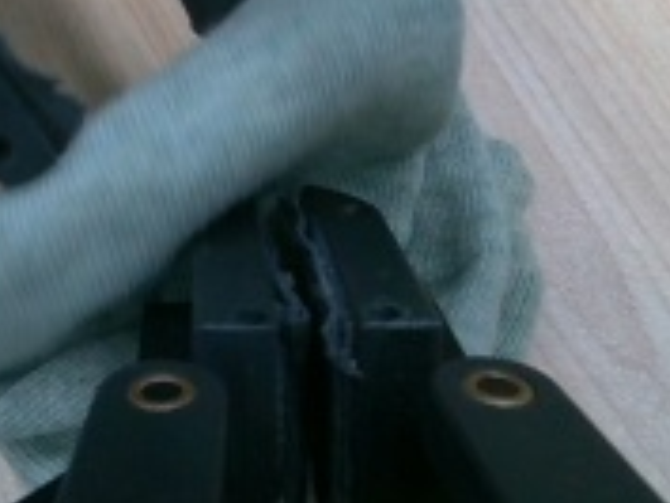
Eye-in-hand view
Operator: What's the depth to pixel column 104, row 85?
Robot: About 13.5cm.
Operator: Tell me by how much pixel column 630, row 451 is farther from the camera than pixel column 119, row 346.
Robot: About 4.0cm.
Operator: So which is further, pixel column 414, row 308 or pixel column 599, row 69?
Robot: Pixel column 599, row 69.
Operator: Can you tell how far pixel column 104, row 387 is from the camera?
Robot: About 6.0cm.
